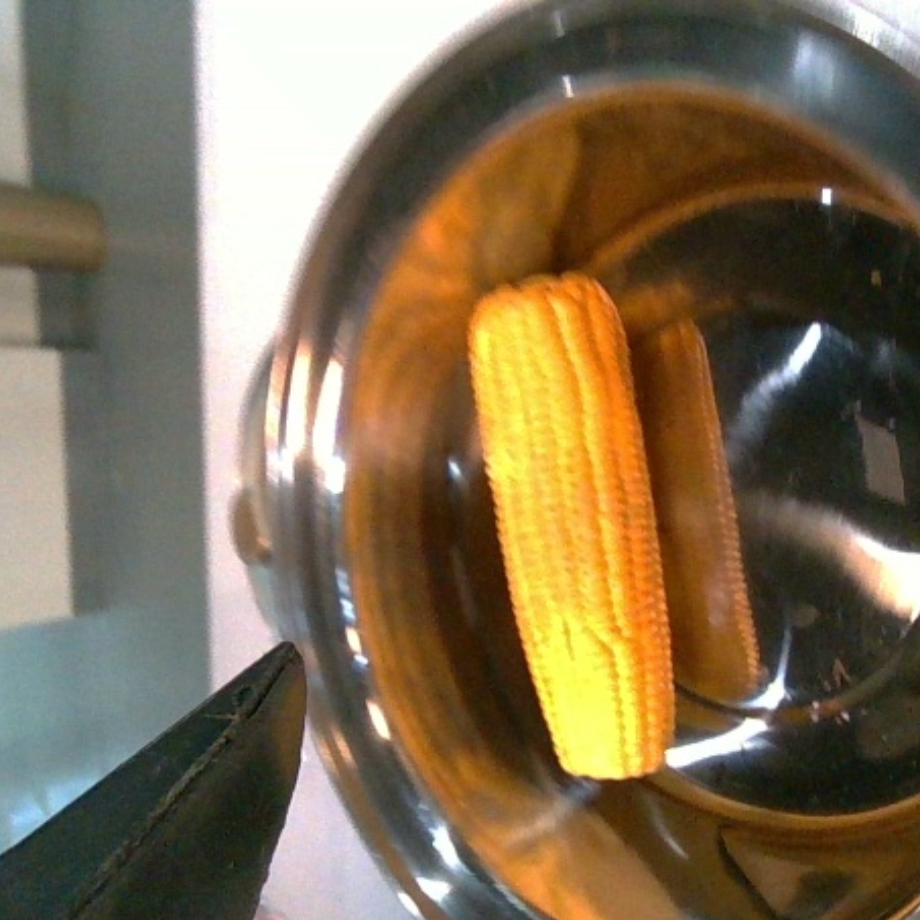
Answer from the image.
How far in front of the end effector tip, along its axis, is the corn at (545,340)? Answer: Looks like 0.147 meters.
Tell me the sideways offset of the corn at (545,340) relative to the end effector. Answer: My estimate is 0.016 meters left.
